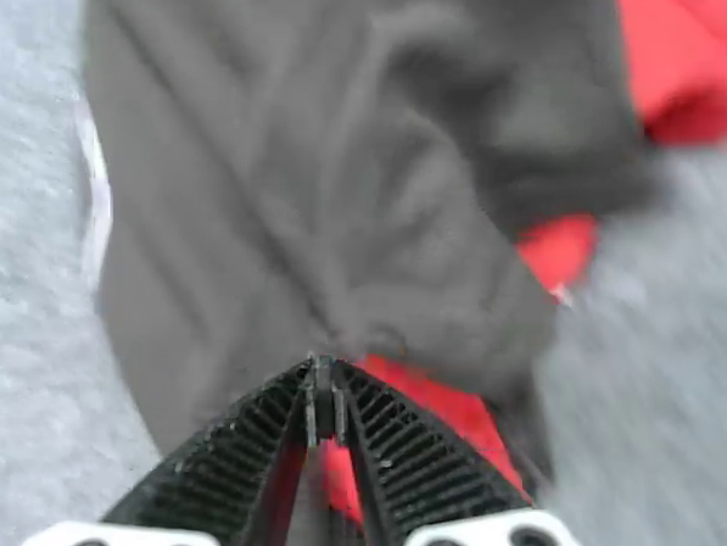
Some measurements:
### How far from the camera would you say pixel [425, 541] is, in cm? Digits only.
7.1

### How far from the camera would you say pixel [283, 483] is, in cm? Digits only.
9.7

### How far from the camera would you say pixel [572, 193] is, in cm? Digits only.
18.3

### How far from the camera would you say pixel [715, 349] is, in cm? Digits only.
19.0

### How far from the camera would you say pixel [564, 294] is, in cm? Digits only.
19.0

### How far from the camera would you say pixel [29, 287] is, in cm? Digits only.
19.6

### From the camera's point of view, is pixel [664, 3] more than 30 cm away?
No

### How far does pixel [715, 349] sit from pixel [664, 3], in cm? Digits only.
11.6

